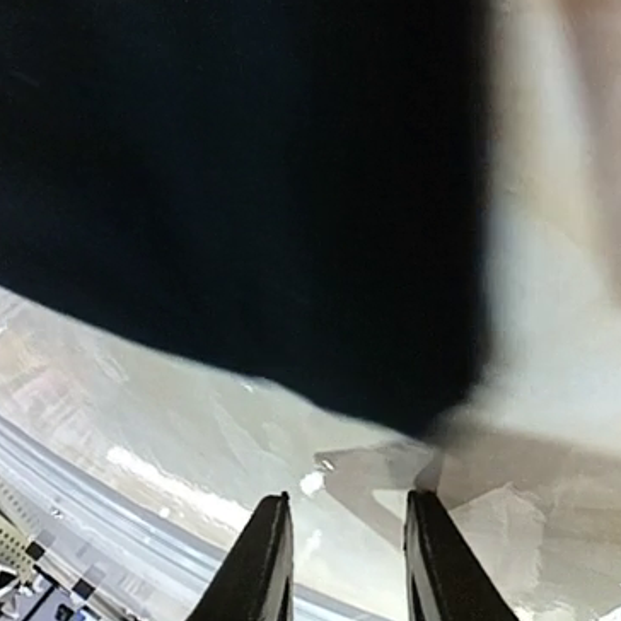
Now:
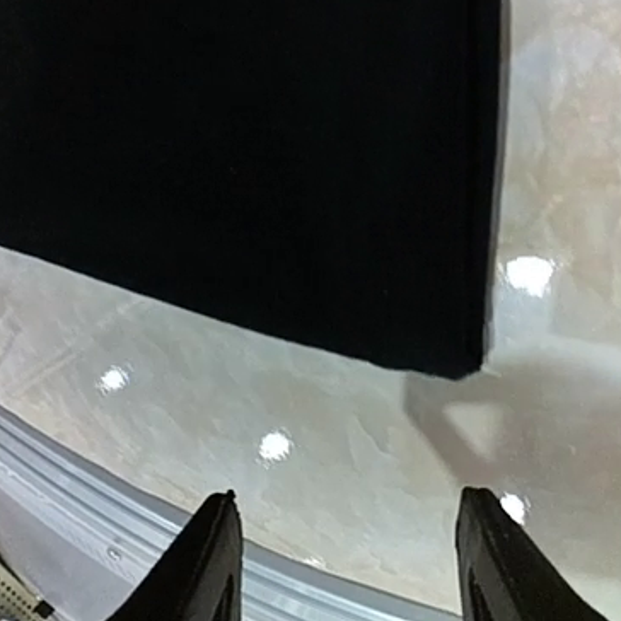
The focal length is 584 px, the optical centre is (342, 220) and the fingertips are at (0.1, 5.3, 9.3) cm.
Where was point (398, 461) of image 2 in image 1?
[284, 463]
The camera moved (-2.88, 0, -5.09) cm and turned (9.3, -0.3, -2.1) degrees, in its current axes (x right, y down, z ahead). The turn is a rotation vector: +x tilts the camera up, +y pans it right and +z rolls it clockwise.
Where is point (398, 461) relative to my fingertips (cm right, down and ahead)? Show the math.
Same point in image 1: (284, 463)
Lens distortion: large, but it has little effect on this depth
Without the rotation = (284, 463) rotated by (-9.3, 0.3, 2.1) degrees = (271, 581)
Disparity in x = 271 − 398 = -127 px
Pixels from centre = 271 − 342 = -71 px
Depth = (focal length × move right − pixels from centre × move ahead) / disparity = (584 × (-2.88) − (-71) × (-5.09)) / (-127) = (-1681.92 − 361.39) / (-127) = -2043.31 / (-127) = 16.1 cm
Right of the camera ≈ 1.6 cm
Down from the camera ≈ 7.1 cm
From the fingertips = (right, down, depth) − fingertips = (1.6, 7.1, 16.1) − (0.1, 5.3, 9.3) = (1.5, 1.8, 6.8) cm
Between the fingers? no
